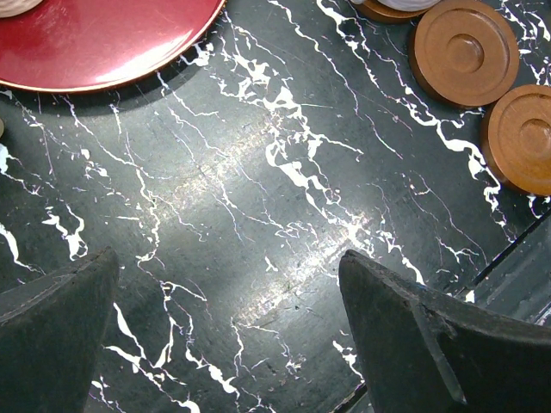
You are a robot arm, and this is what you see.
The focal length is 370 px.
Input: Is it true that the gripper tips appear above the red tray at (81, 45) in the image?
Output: no
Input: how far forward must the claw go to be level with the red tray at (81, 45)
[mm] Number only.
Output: 233
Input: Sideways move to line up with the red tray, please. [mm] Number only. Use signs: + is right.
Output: -130
